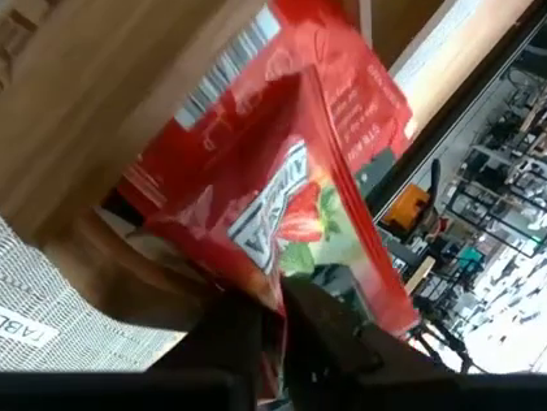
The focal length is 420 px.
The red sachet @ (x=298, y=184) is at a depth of 9.0 centimeters.
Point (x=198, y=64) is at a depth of 6.9 centimeters.
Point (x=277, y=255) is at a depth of 8.7 centimeters.
